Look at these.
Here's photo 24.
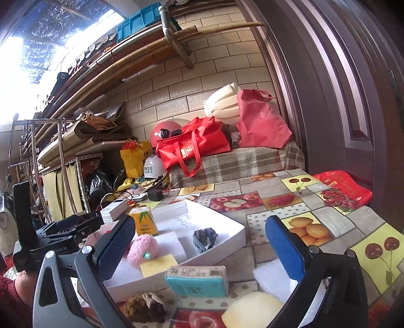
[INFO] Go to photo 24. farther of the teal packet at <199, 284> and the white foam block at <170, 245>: The white foam block.
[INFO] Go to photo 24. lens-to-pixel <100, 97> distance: 1.281 metres.
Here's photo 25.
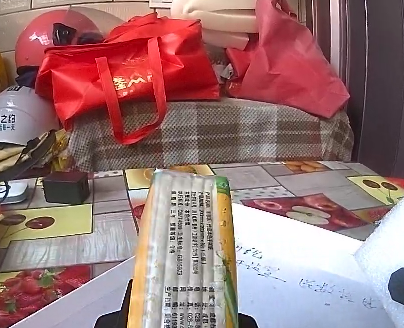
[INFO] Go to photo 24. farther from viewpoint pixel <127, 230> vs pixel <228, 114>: Pixel <228, 114>.
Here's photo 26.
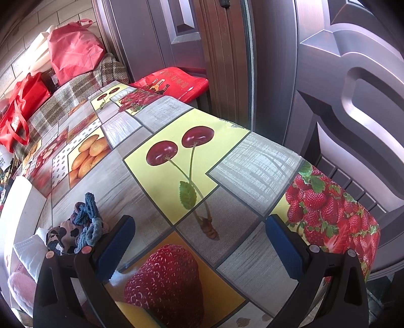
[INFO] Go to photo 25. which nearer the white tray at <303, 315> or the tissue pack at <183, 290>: The tissue pack.
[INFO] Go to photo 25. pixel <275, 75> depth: 0.717 metres.
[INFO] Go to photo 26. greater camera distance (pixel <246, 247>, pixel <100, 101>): Pixel <100, 101>.
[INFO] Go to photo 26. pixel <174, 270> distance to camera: 0.099 metres.
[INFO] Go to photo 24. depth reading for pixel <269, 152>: 0.696 metres.
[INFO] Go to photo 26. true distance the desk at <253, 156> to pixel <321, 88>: 0.272 metres.
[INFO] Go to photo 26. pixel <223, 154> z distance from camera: 0.156 metres.
